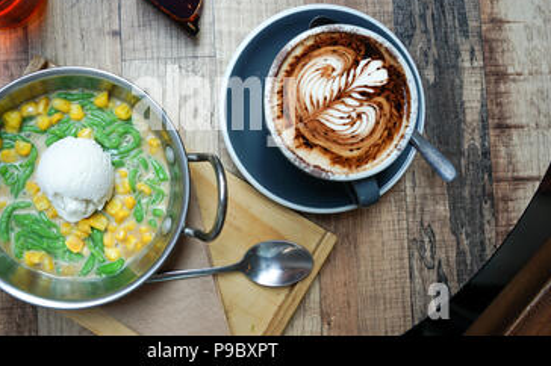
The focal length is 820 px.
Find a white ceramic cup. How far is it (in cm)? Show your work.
Location: (403, 138)
Edges: (315, 26), (376, 200)
Size in the image = sqrt((376 - 315)**2 + (200 - 26)**2) = 184 px
True size ~ 12.8 cm
Distance = focal length * true size / size in the image = 820 * 12.8 / 184 = 57.0 cm
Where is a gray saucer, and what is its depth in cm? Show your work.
Location: (258, 138)
Edges: (292, 8), (300, 210)
Size in the image = sqrt((300 - 292)**2 + (210 - 8)**2) = 202 px
True size ~ 15.0 cm
Distance = focal length * true size / size in the image = 820 * 15.0 / 202 = 60.9 cm
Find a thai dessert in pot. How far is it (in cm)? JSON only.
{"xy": [73, 183], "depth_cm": 58.1}
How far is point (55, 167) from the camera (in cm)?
59.0
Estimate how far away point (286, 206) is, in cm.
60.5
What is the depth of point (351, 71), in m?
0.571
